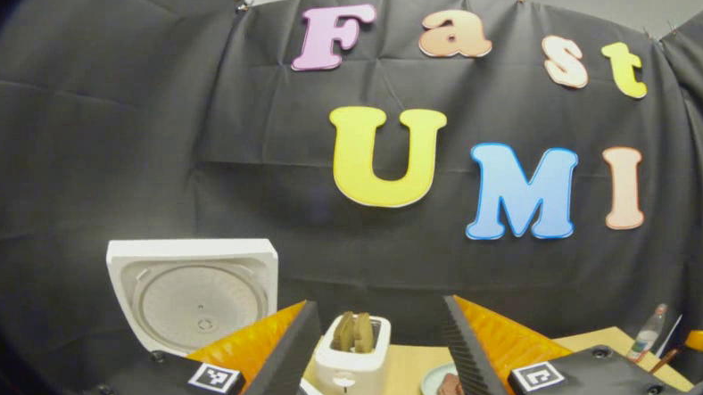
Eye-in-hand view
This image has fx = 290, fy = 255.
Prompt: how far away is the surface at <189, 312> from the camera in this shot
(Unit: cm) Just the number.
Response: 35.7

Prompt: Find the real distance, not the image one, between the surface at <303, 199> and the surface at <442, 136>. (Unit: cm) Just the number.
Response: 47.1

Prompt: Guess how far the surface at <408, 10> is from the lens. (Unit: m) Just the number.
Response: 0.823

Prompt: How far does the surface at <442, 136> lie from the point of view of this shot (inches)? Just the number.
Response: 31.2

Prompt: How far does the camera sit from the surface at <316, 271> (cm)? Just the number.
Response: 86.0

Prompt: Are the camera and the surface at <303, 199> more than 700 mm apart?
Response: Yes

